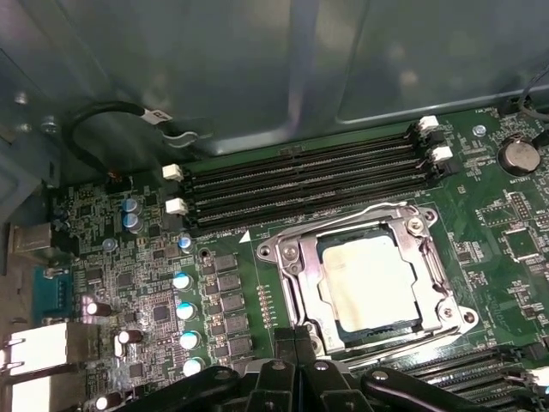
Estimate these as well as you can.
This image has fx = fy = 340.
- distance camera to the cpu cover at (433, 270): 17.5cm
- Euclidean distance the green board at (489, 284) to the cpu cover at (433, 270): 3.3cm
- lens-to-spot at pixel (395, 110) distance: 20.3cm
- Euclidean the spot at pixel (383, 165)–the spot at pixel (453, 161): 3.7cm
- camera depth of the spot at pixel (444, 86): 19.1cm
